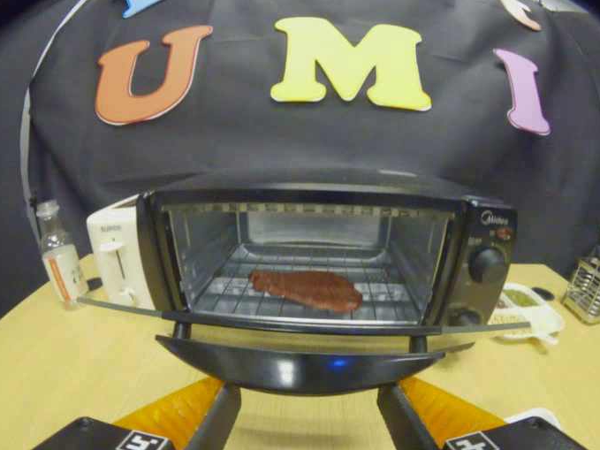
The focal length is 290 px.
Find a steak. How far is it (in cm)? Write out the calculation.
Pixel: (306, 290)
Opposite edges: (248, 278), (361, 297)
Apparent size = sqrt((361 - 248)^2 + (297 - 278)^2) = 115 px
Physical size: about 13.2 cm
Distance from the camera = focal length * physical size / apparent size = 290 * 13.2 / 115 = 33.3 cm
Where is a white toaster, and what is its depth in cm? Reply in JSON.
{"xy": [119, 261], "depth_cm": 30.2}
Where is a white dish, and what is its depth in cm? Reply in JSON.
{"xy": [532, 314], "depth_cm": 33.3}
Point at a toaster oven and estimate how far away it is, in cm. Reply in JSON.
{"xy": [324, 251], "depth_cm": 45.4}
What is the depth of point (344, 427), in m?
0.210
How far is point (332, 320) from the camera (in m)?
0.283
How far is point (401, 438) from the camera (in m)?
0.093
